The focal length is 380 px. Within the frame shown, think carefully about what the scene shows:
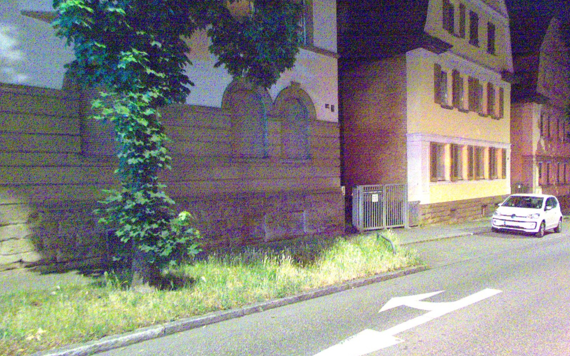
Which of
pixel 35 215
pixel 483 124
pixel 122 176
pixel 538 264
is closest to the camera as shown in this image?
pixel 122 176

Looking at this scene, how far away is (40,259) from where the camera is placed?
21.0 feet

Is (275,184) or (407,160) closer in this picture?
(275,184)

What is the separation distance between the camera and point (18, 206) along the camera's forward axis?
245 inches

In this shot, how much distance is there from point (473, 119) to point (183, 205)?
48.7 ft

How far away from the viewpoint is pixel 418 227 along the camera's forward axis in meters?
13.9

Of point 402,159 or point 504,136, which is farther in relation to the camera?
point 504,136

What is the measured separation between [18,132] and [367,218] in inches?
384

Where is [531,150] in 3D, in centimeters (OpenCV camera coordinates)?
(1515, -164, 2353)

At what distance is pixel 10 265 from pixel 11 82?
9.50ft

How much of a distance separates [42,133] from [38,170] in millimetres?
620

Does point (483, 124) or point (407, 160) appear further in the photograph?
point (483, 124)

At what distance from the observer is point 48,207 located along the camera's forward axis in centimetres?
648

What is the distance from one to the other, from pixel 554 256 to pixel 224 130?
8.31 metres

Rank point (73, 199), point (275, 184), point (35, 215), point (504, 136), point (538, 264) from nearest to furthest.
point (35, 215) → point (73, 199) → point (538, 264) → point (275, 184) → point (504, 136)

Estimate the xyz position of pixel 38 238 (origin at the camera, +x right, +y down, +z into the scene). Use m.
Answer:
(-4.20, 0.99, 6.37)

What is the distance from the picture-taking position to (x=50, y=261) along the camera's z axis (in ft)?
21.4

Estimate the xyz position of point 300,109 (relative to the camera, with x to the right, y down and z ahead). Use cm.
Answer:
(43, -185, 1070)

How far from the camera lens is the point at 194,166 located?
832 centimetres

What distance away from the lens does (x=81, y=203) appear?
684cm

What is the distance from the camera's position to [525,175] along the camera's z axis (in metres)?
23.7

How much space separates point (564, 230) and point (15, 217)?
58.8 feet

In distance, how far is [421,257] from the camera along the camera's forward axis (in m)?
8.63
